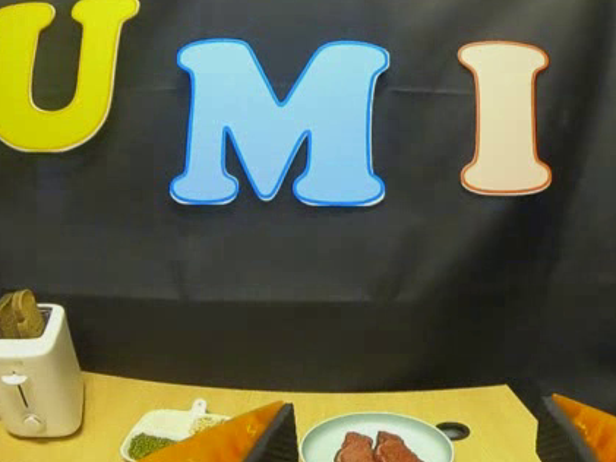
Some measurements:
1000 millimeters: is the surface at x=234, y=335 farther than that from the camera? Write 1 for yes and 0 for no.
0
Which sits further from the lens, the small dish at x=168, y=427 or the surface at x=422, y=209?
surface at x=422, y=209
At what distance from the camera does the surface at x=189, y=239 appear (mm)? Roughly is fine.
747
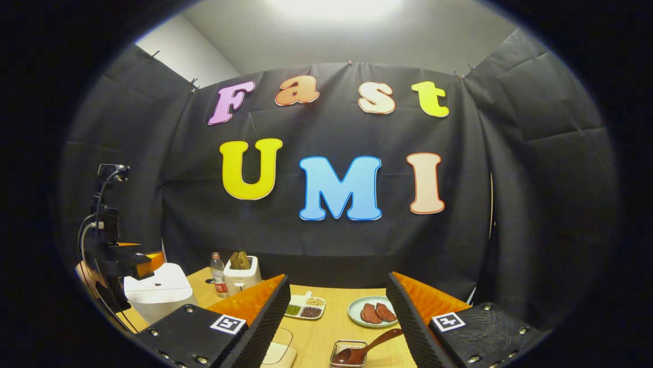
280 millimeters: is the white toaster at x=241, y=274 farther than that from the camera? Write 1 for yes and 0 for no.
1
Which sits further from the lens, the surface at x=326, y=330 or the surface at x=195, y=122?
surface at x=195, y=122
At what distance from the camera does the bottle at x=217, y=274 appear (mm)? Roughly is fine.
528
